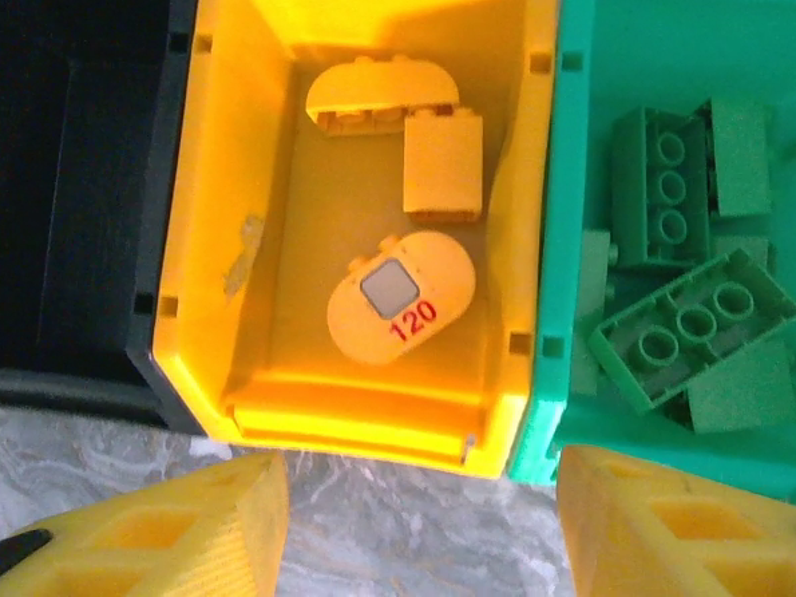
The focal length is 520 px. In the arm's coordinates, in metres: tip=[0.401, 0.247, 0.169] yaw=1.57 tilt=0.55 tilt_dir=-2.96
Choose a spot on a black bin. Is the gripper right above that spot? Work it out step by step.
Black bin: pixel (68, 157)
Where the gripper would land: (456, 387)
Error right in the image ≈ -0.191 m
Error up in the image ≈ 0.114 m
Image right, in the arm's axes = (cos(yaw), sin(yaw)) = (cos(1.57), sin(1.57)) = (0.001, 1.000)
Image up, in the arm's axes = (-sin(yaw), cos(yaw)) = (-1.000, 0.001)
Move = error right · image right + error up · image up = -0.191 · (0.001, 1.000) + 0.114 · (-1.000, 0.001) = (-0.114, -0.191) m
Target = tip + move = (0.401, 0.247) + (-0.114, -0.191) = (0.287, 0.056) m
Length of the move = √((-0.114)² + (-0.191)²) = 0.222 m
Lined up (within 0.02 m)? 0.222 ≥ 0.02, so no
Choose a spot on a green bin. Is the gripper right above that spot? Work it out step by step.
Green bin: pixel (583, 117)
Where the gripper would land: (456, 387)
Error right in the image ≈ 0.045 m
Error up in the image ≈ 0.090 m
Image right, in the arm's axes = (cos(yaw), sin(yaw)) = (cos(1.57), sin(1.57)) = (0.001, 1.000)
Image up, in the arm's axes = (-sin(yaw), cos(yaw)) = (-1.000, 0.001)
Move = error right · image right + error up · image up = 0.045 · (0.001, 1.000) + 0.090 · (-1.000, 0.001) = (-0.090, 0.045) m
Target = tip + move = (0.401, 0.247) + (-0.090, 0.045) = (0.311, 0.292) m
Length of the move = √((-0.090)² + 0.045²) = 0.101 m
Lined up (within 0.02 m)? 0.101 ≥ 0.02, so no
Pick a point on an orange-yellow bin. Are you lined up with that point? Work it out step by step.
Orange-yellow bin: pixel (217, 224)
Where the gripper would land: (456, 387)
Error right in the image ≈ -0.080 m
Error up in the image ≈ 0.064 m
Image right, in the arm's axes = (cos(yaw), sin(yaw)) = (cos(1.57), sin(1.57)) = (0.001, 1.000)
Image up, in the arm's axes = (-sin(yaw), cos(yaw)) = (-1.000, 0.001)
Move = error right · image right + error up · image up = -0.080 · (0.001, 1.000) + 0.064 · (-1.000, 0.001) = (-0.064, -0.080) m
Target = tip + move = (0.401, 0.247) + (-0.064, -0.080) = (0.337, 0.167) m
Length of the move = √((-0.064)² + (-0.080)²) = 0.102 m
Lined up (within 0.02 m)? 0.102 ≥ 0.02, so no
